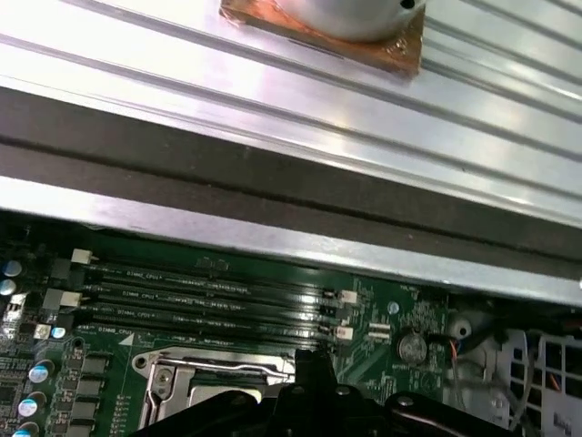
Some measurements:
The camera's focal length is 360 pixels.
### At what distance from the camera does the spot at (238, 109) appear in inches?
Roughly 9.7 inches.

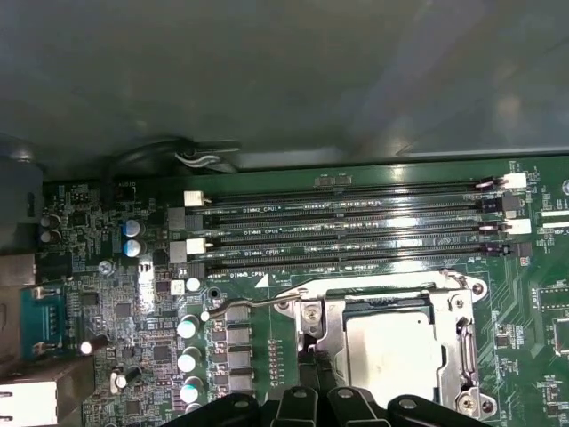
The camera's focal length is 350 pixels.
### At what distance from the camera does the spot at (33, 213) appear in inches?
Roughly 5.0 inches.

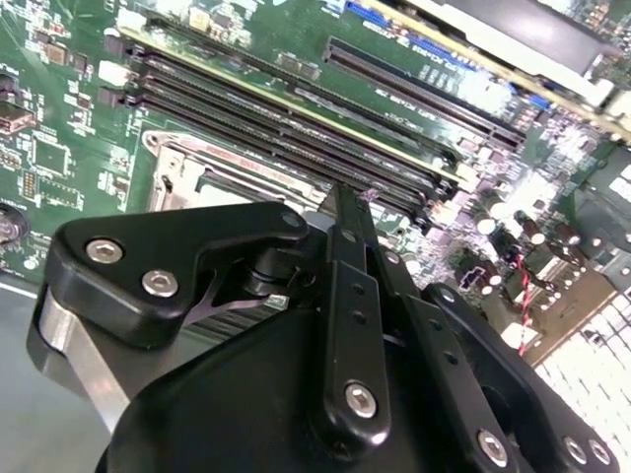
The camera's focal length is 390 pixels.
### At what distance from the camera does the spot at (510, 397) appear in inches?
Roughly 3.7 inches.

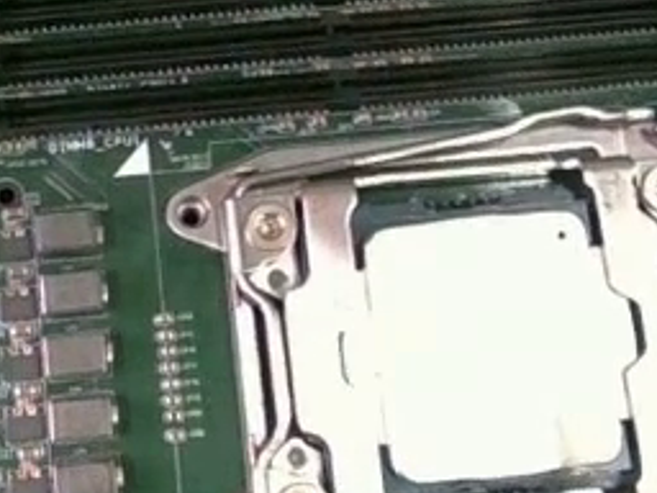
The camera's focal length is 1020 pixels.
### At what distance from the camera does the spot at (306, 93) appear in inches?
Roughly 7.1 inches.

